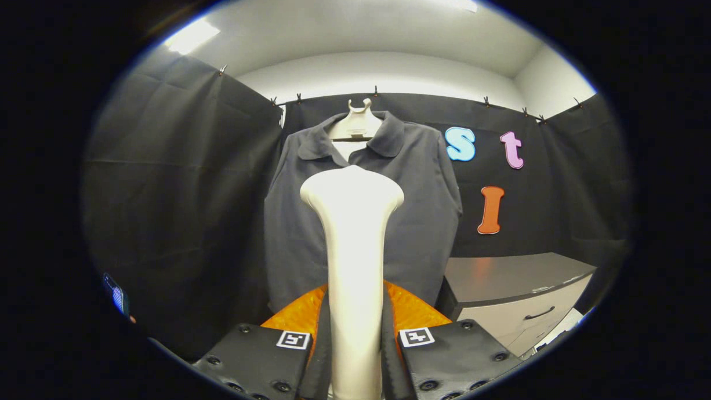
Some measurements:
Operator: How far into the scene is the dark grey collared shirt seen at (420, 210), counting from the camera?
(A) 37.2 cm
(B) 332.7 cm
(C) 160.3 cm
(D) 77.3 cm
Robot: A
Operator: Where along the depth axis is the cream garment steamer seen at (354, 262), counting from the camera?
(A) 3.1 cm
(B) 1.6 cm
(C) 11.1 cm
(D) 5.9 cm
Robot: C
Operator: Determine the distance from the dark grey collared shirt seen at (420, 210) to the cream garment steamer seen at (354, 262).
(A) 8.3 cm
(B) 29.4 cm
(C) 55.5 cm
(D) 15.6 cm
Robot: B
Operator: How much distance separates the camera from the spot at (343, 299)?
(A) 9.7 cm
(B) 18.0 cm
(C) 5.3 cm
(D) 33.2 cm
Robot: A
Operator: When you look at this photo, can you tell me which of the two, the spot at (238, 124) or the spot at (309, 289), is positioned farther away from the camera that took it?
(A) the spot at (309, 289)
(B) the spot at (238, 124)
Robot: B
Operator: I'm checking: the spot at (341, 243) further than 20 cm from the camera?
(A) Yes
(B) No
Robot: B
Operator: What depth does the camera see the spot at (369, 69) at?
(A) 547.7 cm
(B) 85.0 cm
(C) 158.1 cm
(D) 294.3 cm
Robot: C
